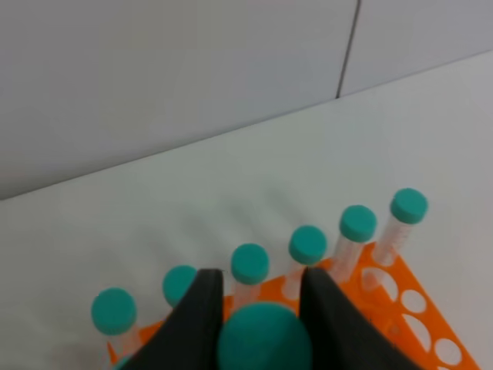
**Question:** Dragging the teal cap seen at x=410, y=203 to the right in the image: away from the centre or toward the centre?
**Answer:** Away from the centre

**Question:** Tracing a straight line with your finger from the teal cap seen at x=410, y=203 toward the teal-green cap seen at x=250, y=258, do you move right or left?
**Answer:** Left

